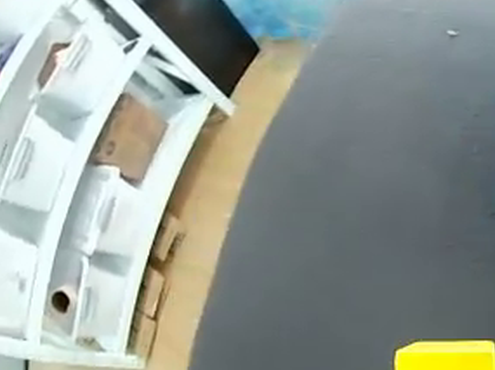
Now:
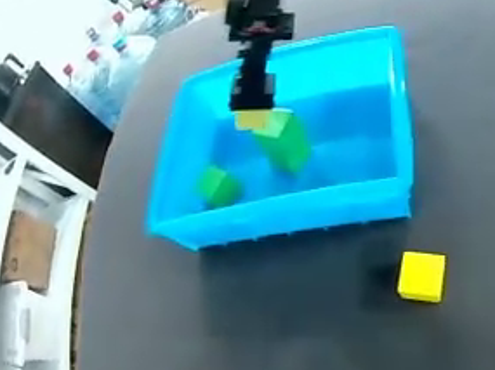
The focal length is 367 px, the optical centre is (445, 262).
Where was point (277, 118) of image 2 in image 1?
out of view
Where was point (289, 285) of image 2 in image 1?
out of view
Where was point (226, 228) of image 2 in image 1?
out of view
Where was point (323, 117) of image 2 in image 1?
out of view
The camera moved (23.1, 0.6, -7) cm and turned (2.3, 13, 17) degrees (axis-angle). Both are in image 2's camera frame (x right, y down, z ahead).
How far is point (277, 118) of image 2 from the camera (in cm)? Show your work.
In image 1: out of view, so can't triangulate
Estimated depth ≈ 25.8 cm
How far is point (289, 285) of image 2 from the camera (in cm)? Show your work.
In image 1: out of view, so can't triangulate
Estimated depth ≈ 29.1 cm
